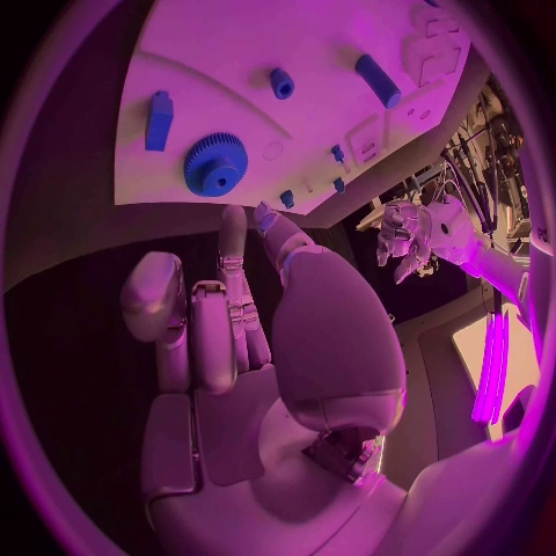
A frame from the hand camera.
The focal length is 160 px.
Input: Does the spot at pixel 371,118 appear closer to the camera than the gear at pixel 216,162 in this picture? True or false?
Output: false
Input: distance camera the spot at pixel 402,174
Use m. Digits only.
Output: 0.400
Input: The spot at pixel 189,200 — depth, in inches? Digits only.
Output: 5.9
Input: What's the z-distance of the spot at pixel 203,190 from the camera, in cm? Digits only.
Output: 12.1
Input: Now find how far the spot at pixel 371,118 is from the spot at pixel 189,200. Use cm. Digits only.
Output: 23.4
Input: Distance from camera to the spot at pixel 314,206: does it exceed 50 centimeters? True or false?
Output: false
